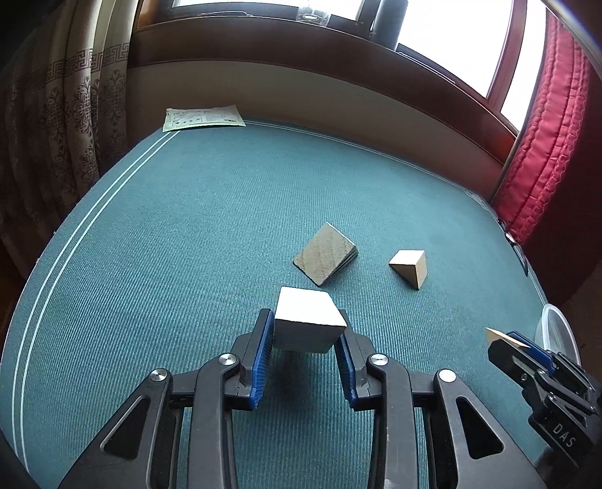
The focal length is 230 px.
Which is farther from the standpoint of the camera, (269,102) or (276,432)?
(269,102)

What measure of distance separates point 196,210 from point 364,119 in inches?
16.92

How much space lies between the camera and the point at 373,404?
6.5cm

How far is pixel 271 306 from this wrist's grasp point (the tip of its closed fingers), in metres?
0.03

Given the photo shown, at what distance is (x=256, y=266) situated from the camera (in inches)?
6.75

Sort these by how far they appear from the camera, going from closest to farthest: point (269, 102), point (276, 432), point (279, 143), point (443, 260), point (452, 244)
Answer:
point (276, 432), point (443, 260), point (452, 244), point (279, 143), point (269, 102)

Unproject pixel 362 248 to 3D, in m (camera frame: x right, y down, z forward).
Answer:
(0.059, -0.005, 0.215)

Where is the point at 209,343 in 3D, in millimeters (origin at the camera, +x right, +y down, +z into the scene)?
(-55, 54, 124)

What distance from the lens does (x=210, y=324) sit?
0.13m

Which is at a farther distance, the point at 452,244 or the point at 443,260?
the point at 452,244

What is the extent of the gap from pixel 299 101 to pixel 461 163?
0.46 m

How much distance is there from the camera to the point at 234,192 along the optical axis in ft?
0.74

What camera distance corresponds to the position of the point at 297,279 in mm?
174

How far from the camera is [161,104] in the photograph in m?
0.39

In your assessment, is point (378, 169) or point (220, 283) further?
point (378, 169)

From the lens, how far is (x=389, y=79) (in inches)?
14.67

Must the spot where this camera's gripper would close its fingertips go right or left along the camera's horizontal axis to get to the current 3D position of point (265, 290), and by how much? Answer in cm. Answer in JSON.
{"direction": "left", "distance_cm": 2.5}

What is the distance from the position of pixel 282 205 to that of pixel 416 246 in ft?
0.51

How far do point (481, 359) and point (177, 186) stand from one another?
1.160 ft

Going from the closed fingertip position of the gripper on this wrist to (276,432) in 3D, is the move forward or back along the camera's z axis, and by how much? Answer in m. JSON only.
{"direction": "back", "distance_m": 0.032}

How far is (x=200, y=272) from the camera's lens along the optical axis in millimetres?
156

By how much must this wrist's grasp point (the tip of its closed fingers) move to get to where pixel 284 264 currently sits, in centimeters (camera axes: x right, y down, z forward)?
(-1.3, -2.7, 4.9)

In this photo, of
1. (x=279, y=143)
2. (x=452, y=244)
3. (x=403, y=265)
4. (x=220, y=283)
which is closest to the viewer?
(x=220, y=283)

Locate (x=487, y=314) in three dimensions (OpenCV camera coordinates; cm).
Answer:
(21.7, 7.0, 19.8)

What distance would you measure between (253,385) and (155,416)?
1.42 inches

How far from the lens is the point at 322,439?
0.10m

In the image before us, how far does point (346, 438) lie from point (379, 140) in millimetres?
547
